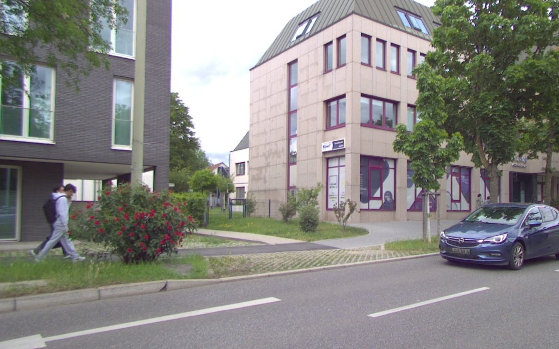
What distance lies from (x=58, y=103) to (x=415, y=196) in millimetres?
19307

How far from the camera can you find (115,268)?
24.8 ft

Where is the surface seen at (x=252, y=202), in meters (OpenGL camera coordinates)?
(-1.79, -1.80, -29.40)

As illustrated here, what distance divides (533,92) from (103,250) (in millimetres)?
16797

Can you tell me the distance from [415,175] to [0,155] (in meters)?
14.1

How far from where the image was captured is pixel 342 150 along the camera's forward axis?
24.1 meters

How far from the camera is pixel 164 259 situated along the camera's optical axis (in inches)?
375

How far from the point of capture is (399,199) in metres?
25.0

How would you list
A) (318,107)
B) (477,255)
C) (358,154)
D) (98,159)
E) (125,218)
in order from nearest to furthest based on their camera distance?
1. (125,218)
2. (477,255)
3. (98,159)
4. (358,154)
5. (318,107)

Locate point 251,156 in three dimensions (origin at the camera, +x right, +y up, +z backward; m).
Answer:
(-2.05, 1.34, -33.14)

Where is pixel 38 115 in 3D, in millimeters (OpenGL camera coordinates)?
(-8411, 1999, -15996)

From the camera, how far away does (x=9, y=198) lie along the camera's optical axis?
16553 millimetres

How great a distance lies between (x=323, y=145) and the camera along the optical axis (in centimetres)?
2529

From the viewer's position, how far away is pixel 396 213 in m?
25.0

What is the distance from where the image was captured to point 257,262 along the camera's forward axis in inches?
394

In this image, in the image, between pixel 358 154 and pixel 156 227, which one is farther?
pixel 358 154

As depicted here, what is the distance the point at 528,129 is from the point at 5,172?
2520 cm

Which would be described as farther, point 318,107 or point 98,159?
point 318,107

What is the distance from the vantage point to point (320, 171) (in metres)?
25.5

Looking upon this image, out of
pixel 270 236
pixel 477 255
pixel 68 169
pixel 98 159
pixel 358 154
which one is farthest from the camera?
pixel 358 154

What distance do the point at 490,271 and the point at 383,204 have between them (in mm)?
16043

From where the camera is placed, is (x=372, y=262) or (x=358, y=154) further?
(x=358, y=154)

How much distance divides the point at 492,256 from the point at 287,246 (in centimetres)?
703
